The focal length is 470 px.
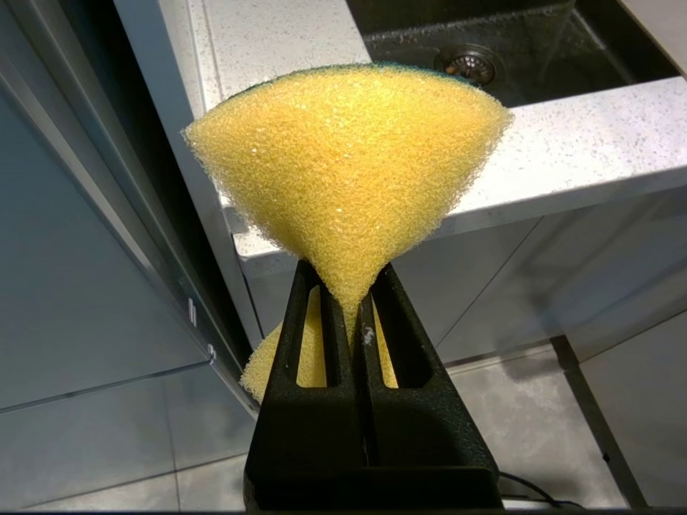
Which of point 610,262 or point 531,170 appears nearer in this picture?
point 531,170

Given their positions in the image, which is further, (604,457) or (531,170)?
(604,457)

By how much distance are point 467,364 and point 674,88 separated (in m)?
0.67

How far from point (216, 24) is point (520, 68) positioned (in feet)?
1.83

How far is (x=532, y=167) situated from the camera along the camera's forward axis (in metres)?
0.43

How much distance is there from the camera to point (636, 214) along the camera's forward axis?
20.16 inches

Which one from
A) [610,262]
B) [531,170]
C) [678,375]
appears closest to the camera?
[531,170]

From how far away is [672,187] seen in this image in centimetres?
47.0

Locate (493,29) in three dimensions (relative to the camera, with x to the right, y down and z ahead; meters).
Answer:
(0.271, -0.415, 0.872)

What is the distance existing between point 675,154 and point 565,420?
70.5cm

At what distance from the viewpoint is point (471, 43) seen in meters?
0.85

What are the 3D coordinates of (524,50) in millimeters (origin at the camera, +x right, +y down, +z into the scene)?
(317, -366, 849)

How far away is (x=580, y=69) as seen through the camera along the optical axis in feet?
2.72

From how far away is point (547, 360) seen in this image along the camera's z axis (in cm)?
103.8

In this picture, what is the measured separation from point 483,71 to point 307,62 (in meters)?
0.46

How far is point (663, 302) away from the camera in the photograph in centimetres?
81.3

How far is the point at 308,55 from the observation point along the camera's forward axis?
0.48m

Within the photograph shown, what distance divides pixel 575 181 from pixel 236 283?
317 mm

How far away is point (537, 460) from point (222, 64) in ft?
3.01

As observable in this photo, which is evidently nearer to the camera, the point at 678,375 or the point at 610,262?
the point at 610,262

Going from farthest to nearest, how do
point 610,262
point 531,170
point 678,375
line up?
point 678,375
point 610,262
point 531,170

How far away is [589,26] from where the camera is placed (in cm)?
86.1

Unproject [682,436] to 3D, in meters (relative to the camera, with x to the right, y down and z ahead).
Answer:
(0.623, 0.331, 0.900)
